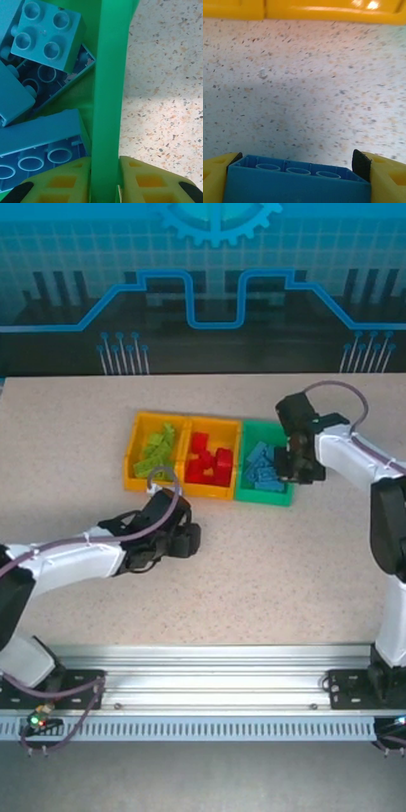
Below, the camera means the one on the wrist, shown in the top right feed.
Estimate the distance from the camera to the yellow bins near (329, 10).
5.0 in
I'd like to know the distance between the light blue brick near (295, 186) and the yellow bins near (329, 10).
4.8 in
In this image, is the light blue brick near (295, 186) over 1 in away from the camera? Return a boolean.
True
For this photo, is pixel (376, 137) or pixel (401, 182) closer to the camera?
Pixel (401, 182)
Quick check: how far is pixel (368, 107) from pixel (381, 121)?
0.7 in
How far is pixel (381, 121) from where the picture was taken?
6.1 in
